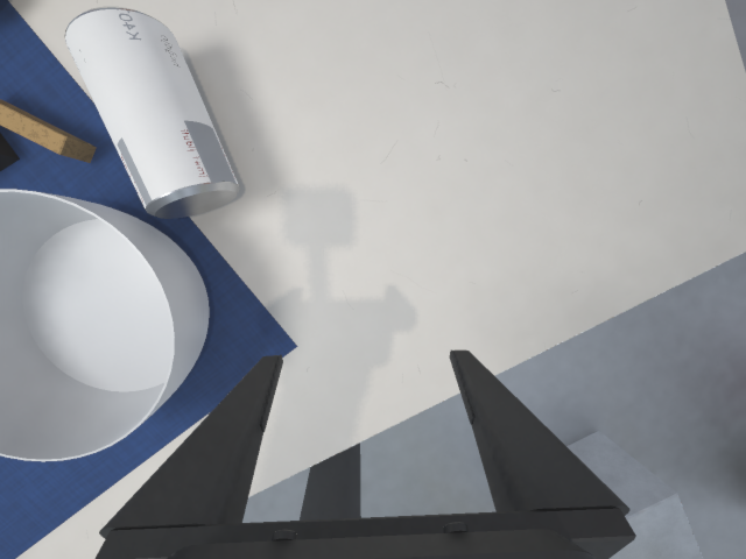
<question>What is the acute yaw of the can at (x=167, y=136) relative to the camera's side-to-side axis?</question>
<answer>69°</answer>
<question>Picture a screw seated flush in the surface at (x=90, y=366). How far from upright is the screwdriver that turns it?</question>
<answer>0°</answer>
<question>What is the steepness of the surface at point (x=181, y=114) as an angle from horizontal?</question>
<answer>47°</answer>
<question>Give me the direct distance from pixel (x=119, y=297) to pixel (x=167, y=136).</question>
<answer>15.7 cm</answer>
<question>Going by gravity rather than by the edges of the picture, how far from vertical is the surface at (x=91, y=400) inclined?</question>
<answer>18°</answer>
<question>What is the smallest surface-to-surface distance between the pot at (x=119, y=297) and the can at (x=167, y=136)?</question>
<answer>1.0 cm</answer>
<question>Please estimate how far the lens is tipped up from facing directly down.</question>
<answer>8°</answer>
